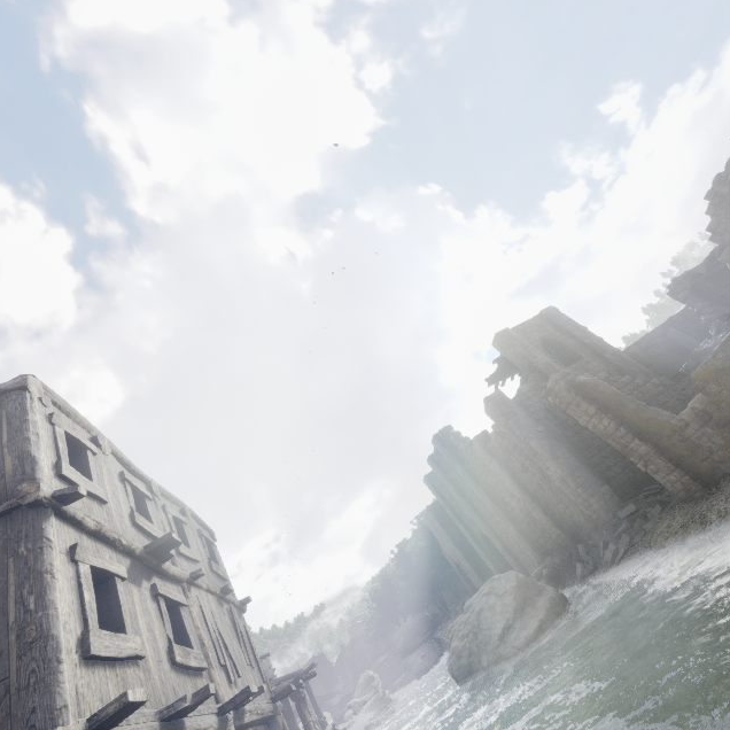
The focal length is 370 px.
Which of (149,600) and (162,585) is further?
(162,585)

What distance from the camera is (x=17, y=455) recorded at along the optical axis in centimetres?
532

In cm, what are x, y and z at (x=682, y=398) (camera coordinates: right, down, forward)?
(1560, 168, 1807)

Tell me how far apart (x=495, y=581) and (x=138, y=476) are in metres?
18.5

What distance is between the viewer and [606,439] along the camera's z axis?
57.1 feet

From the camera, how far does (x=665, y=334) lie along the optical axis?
27244 millimetres

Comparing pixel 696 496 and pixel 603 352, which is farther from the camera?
pixel 603 352

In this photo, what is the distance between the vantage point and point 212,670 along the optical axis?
7.28 metres

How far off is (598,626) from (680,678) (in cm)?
753

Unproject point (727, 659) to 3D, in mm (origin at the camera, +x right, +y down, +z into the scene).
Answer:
(7433, 6044, 7559)

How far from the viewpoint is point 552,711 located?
11.4 meters

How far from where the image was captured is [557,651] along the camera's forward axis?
15409 mm

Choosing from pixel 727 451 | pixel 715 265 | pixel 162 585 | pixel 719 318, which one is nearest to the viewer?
pixel 162 585

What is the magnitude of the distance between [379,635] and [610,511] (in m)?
78.2

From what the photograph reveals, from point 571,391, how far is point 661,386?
4.94 m

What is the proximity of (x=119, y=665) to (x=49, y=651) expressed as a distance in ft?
4.41

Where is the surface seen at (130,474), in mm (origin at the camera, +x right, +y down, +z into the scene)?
(-5767, 2707, 9033)

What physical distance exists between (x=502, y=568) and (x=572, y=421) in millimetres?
19208

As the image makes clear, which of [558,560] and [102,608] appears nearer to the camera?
[102,608]

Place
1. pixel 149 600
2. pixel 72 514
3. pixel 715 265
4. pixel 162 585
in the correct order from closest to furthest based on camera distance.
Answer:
pixel 72 514
pixel 149 600
pixel 162 585
pixel 715 265

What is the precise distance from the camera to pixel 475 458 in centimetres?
2927

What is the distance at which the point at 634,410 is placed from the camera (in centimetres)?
1600

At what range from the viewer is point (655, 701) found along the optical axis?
8.11 m
